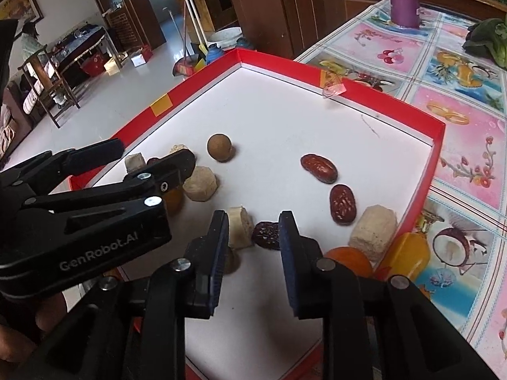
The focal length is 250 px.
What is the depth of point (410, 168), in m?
0.173
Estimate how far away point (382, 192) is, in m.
0.167
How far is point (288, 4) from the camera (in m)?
1.233
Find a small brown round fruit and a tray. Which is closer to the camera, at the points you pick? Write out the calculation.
Small brown round fruit: pixel (219, 145), depth ≈ 20.1 cm
Tray: pixel (268, 102), depth ≈ 25.9 cm
Comparison: 20.1 < 25.9
Closer: small brown round fruit
